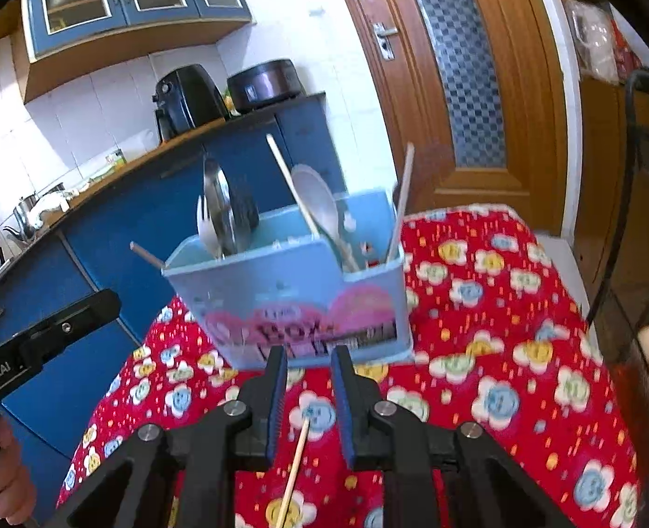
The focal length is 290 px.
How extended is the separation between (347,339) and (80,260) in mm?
596

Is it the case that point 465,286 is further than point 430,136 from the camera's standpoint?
No

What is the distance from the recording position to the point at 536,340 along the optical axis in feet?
0.673

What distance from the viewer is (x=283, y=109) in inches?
40.46

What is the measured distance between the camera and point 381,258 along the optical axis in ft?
0.842

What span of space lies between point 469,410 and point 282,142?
1083 millimetres

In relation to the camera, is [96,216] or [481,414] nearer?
[481,414]

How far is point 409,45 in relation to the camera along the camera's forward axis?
915 millimetres

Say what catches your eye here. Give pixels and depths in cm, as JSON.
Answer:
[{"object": "loose chopstick", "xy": [289, 485], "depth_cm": 16.4}]

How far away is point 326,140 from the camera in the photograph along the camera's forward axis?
133.3 cm

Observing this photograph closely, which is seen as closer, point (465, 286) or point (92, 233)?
point (465, 286)

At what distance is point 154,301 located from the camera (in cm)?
63.4

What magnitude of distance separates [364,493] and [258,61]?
1697 mm

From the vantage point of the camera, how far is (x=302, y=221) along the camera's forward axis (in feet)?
0.803

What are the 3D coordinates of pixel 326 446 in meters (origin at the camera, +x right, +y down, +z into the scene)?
(0.004, 0.141, 0.190)

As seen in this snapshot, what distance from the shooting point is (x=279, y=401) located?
3.50 inches

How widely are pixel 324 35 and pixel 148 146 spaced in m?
0.951

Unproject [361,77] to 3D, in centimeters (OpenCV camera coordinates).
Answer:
(18.3, -87.0, 112.4)
